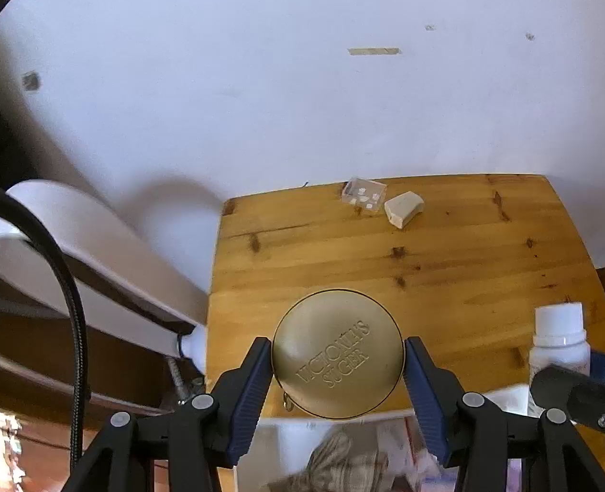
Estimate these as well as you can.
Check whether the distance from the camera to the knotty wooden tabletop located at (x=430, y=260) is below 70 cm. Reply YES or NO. YES
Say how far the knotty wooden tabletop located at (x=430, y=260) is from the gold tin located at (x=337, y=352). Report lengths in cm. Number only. 33.2
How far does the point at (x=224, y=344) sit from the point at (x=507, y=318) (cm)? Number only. 38.9
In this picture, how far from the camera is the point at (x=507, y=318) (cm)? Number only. 31.7
